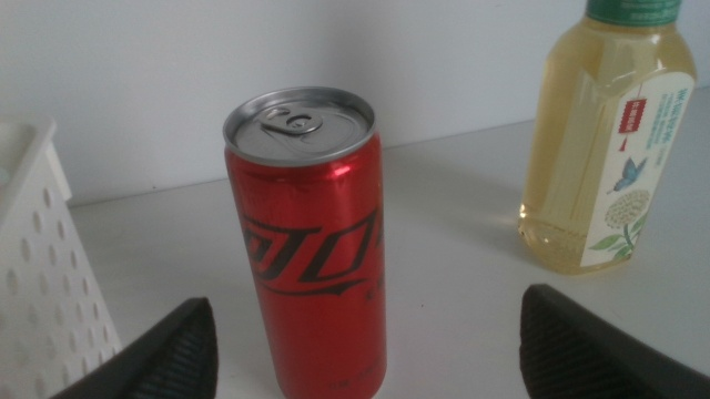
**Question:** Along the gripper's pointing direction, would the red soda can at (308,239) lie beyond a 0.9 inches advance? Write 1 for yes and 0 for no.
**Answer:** 1

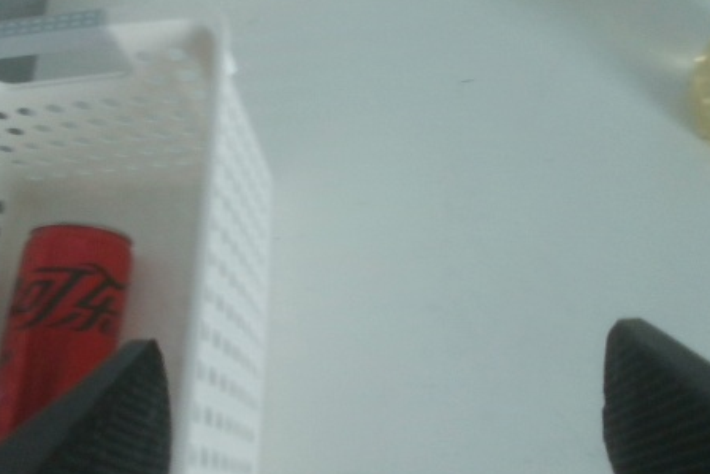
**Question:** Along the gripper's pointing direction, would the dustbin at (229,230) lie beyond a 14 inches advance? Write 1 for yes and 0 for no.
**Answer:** 0

